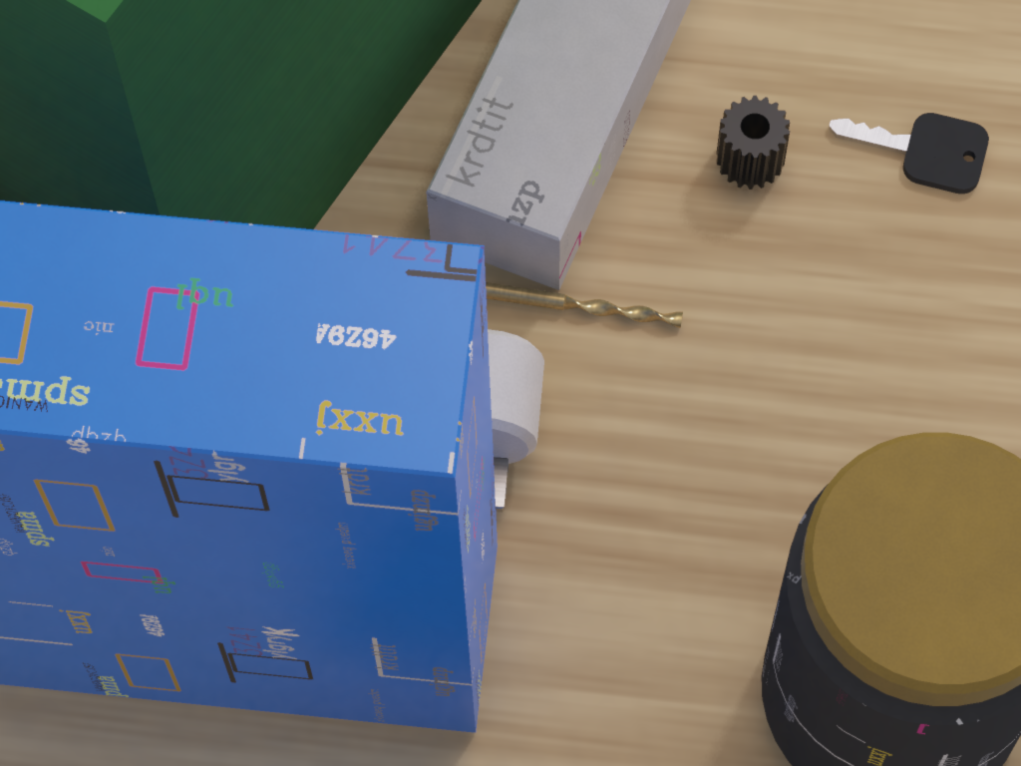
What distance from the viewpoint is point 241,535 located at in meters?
0.698

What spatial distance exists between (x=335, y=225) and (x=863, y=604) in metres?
0.256

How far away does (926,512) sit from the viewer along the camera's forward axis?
738mm

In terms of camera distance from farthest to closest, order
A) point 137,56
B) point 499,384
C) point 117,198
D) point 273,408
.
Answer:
point 499,384 → point 117,198 → point 137,56 → point 273,408

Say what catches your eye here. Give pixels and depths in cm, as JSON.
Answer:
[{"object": "gear", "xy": [753, 142], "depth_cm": 89.3}, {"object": "key", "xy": [929, 149], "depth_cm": 91.3}]

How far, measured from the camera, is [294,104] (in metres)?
0.832

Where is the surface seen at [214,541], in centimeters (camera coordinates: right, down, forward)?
(-7.4, 3.9, 70.5)

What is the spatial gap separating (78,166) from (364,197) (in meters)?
0.144

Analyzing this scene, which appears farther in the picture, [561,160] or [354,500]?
[561,160]

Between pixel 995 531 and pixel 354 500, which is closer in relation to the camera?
pixel 354 500

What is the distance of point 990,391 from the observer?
2.898 feet

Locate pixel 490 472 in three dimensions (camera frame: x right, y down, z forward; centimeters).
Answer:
(-0.6, 2.5, 78.5)

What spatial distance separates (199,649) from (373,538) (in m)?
0.122

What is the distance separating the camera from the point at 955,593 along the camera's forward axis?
72.9 cm

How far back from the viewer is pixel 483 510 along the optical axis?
769 mm

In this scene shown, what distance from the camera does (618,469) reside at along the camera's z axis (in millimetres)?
874

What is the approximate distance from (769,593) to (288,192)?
191mm

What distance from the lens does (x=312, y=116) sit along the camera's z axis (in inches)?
33.51
